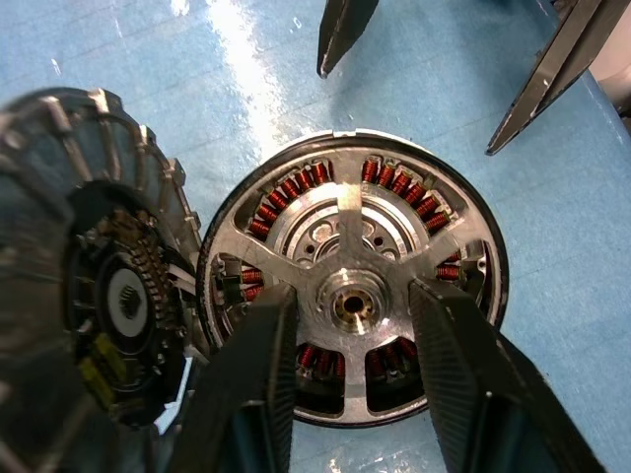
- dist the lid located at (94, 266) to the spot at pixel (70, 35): 0.170 meters
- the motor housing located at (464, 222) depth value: 0.101 meters
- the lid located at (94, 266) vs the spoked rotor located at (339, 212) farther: the spoked rotor
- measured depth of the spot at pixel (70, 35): 0.188 meters
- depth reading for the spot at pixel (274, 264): 0.100 meters
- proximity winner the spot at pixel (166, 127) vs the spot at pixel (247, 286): the spot at pixel (247, 286)
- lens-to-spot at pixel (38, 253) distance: 0.064 meters
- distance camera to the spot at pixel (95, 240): 0.081 meters
